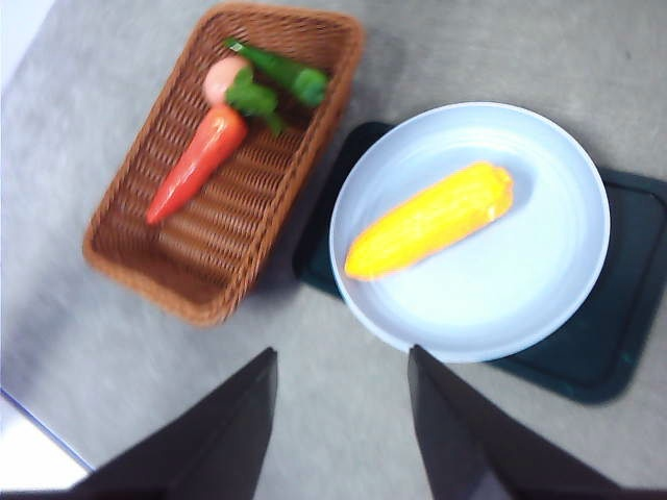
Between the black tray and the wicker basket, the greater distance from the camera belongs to the wicker basket.
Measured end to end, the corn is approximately 13.5 centimetres.
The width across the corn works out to 4.3 centimetres.
